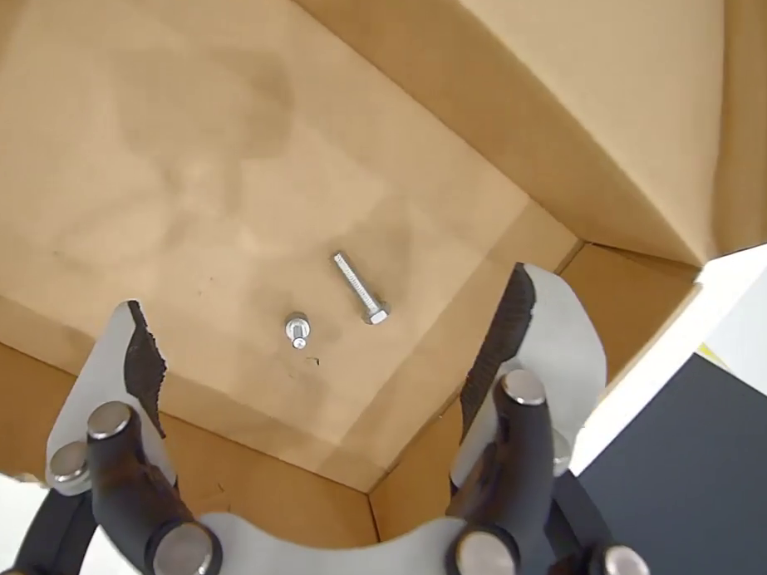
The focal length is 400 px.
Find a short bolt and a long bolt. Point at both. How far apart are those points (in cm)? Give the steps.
Short bolt: at (298, 330), depth ≈ 20.0 cm
Long bolt: at (362, 292), depth ≈ 19.7 cm
Offset across the image ≈ 3.7 cm
Depth offset = 20.0 - 19.7 = 0.3 cm
Distance = √(offset across the image² + depth offset²) = √(3.7² + 0.3²) = 3.7 cm
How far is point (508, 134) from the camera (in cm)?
15.2
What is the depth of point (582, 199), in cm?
16.4
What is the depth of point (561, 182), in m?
0.162
